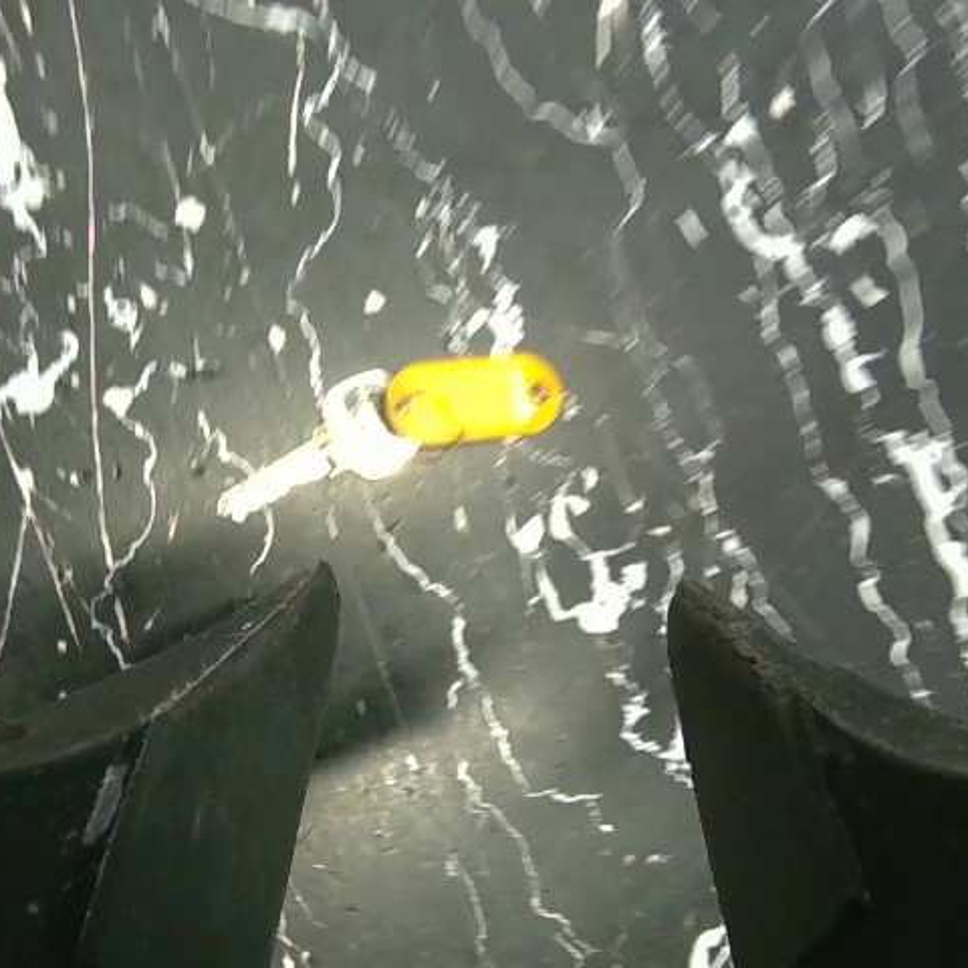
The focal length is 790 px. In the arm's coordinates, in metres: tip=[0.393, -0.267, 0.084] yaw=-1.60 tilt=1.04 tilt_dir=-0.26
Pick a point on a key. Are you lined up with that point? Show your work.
Key: pixel (372, 428)
Spot straight below the gripper: (417, 589)
Error right in the picture ≈ -0.013 m
Error up in the picture ≈ 0.041 m
Picture right, in the arm's axes = (cos(yaw), sin(yaw)) = (cos(-1.60), sin(-1.60)) = (-0.029, -1.000)
Picture up, in the arm's axes = (-sin(yaw), cos(yaw)) = (1.000, -0.029)
Move = error right * picture right + error up * picture up = -0.013 * (-0.029, -1.000) + 0.041 * (1.000, -0.029) = (0.041, 0.012) m
Goal = tip + move = (0.393, -0.267) + (0.041, 0.012) = (0.434, -0.255) m
Length of the move = sqrt(0.041^2 + 0.012^2) = 0.043 m
Lined up (within 0.02 m)? 0.043 >= 0.02, so no
